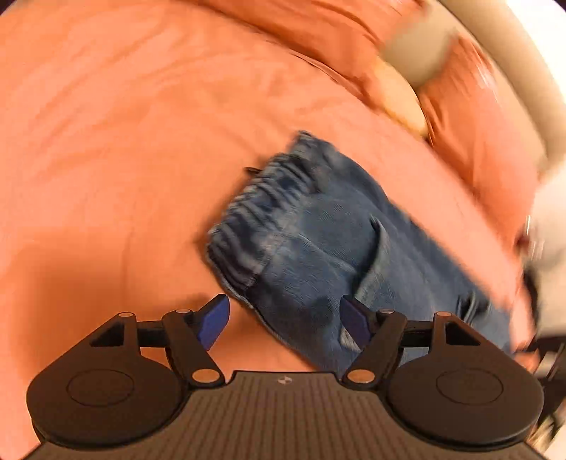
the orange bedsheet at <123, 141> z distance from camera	0.196 metres
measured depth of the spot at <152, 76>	0.246 metres
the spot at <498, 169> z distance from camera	0.597 metres
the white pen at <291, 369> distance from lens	No white pen in view
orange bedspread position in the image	<105, 141>
